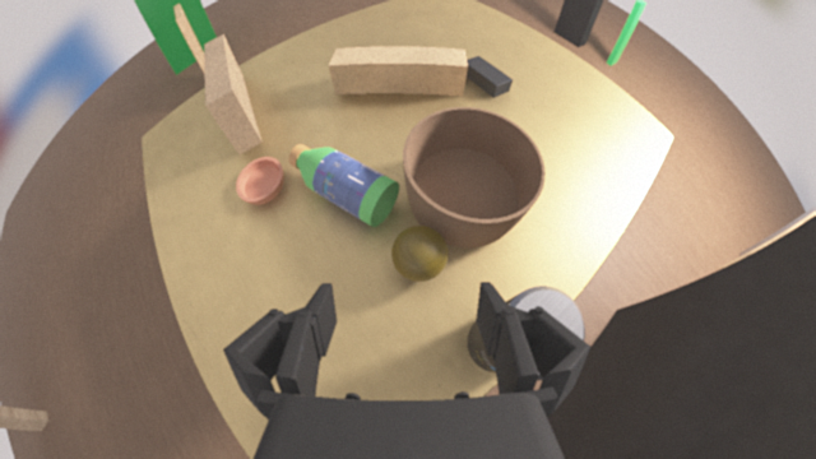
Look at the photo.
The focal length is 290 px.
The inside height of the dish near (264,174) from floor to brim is 0.5 inches.
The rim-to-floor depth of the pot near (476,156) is 2.7 inches.
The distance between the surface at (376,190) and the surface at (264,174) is 7.4 inches.
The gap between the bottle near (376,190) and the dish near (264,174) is 0.6 inches.
